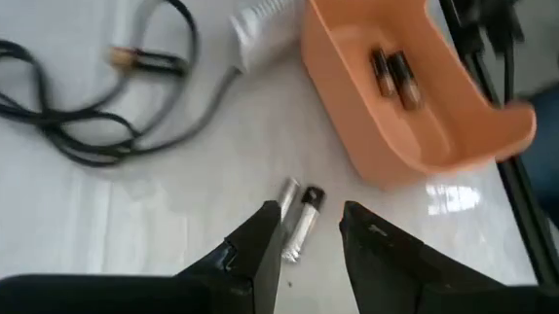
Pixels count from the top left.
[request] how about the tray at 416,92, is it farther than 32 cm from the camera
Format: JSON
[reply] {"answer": false}
